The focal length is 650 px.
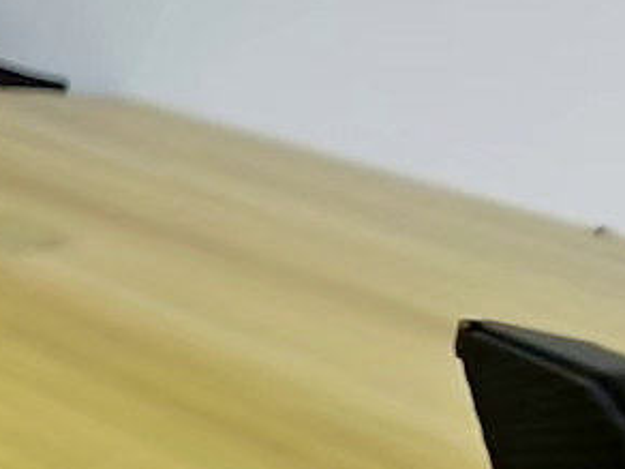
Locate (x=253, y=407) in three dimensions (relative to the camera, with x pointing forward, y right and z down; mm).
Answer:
(236, -21, 64)

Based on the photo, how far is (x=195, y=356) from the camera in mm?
259

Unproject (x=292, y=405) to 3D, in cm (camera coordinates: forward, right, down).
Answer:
(24.7, -0.8, 6.6)

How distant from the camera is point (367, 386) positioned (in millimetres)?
285

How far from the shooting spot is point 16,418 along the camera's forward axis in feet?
0.599

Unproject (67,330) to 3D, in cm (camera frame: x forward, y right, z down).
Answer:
(24.3, -9.6, 3.8)

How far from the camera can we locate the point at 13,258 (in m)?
0.287

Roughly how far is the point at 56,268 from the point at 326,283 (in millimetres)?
164

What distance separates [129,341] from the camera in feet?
0.826

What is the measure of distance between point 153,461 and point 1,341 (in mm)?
78

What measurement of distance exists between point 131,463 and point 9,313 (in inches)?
3.71

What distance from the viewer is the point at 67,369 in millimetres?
218

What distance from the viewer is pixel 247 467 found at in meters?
0.202

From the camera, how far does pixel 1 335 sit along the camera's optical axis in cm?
22.2

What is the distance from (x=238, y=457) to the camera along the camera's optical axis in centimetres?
20.5

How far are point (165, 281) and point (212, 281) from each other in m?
0.029

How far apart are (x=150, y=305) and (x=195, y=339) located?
31 millimetres
